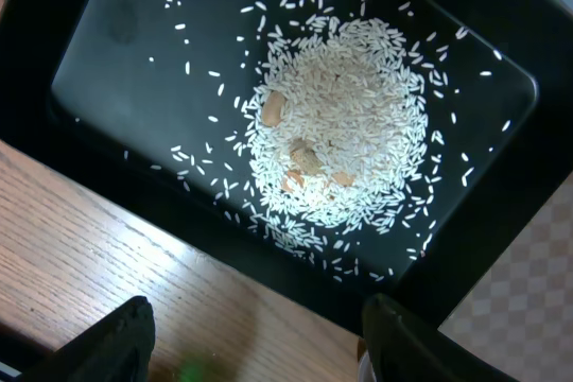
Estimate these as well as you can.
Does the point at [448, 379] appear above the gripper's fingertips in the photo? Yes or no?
no
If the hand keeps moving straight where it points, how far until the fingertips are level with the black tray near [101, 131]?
around 0.127 m
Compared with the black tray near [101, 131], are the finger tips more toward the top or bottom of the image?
bottom
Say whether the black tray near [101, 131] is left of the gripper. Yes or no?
yes
